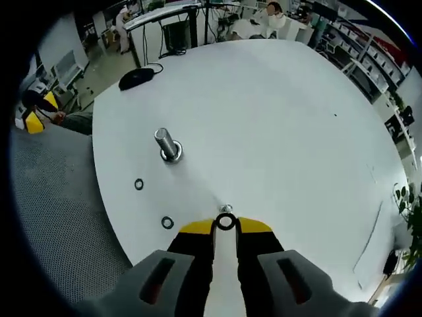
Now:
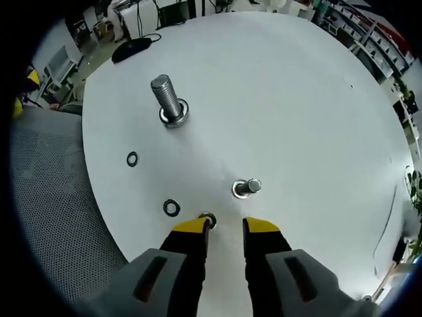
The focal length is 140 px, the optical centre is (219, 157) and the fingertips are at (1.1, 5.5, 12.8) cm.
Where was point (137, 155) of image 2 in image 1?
[142, 181]
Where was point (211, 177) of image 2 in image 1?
[202, 201]
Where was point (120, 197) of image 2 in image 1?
[128, 212]
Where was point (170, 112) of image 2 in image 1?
[168, 153]
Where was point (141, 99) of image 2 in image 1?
[145, 133]
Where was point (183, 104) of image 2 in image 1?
[179, 145]
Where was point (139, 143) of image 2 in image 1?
[143, 172]
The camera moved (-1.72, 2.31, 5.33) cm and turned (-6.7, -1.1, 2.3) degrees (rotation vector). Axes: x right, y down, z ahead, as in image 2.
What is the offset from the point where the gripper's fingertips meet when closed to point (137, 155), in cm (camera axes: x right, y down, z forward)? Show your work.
In image 1: (142, 181)
Lens distortion: too large to triangulate
Estimated depth: about 15.2 cm
Right of the camera: about -10.3 cm
Down from the camera: about -0.3 cm
From the fingertips = (right, down, depth) - fingertips = (-10.3, -0.3, 15.2) - (1.1, 5.5, 12.8) = (-11.4, -5.8, 2.4) cm
Would the fingertips close on that exact spot? no
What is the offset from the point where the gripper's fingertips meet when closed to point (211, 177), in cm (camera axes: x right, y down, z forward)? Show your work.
In image 1: (202, 201)
Lens distortion: small
Without the rotation = (202, 201) rotated by (6.7, 1.1, -2.3) degrees = (207, 184)
Parallax in y = 184 - 177 = 7 px, too small to triangulate
Estimated depth: about 14.7 cm
Right of the camera = (x - centre x) * depth / focal length = (211 - 219) * 14.7 / 140 = -0.8 cm
Down from the camera = (y - centre y) * depth / focal length = (177 - 157) * 14.7 / 140 = 2.1 cm
From the fingertips = (right, down, depth) - fingertips = (-0.8, 2.1, 14.7) - (1.1, 5.5, 12.8) = (-1.9, -3.4, 1.9) cm
Would the fingertips close on that exact spot? no
